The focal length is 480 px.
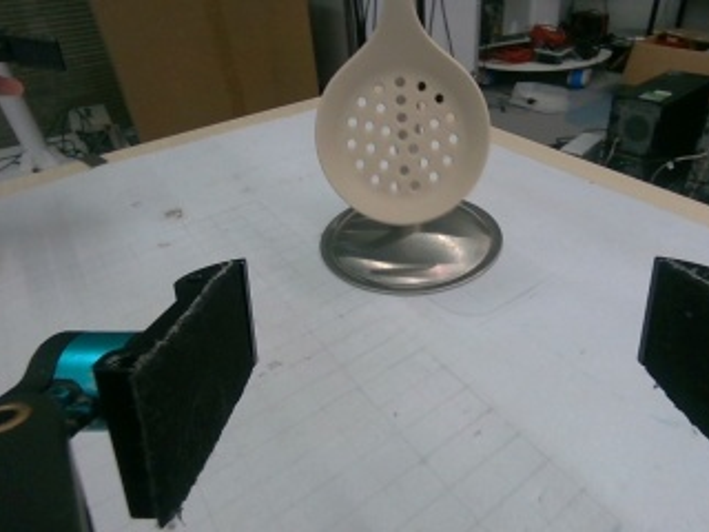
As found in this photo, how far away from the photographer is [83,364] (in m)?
0.075

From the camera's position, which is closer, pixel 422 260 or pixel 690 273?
pixel 690 273

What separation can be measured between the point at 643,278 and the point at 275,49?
188.6 cm

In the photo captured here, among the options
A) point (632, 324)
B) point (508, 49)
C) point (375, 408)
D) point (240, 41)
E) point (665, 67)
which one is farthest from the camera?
point (508, 49)

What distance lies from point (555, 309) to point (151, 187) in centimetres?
42.4

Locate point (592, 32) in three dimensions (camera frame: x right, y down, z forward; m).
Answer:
(1.464, -1.438, 2.822)

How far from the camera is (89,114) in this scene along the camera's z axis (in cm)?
225.0

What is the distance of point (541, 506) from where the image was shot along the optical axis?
0.209 m

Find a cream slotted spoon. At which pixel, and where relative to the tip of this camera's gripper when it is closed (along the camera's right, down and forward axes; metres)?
(404, 138), offset (0.017, -0.096, 0.226)

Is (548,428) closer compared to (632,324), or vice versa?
(548,428)

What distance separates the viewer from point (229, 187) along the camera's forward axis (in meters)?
0.509

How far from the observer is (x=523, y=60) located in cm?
269.3

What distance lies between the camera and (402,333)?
0.308 meters

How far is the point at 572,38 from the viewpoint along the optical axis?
2766 mm

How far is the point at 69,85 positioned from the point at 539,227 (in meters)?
2.483

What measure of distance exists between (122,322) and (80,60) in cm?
235.9

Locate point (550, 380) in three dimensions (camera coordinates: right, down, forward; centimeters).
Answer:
(11.1, 6.5, 26.4)

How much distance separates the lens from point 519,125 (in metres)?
2.282
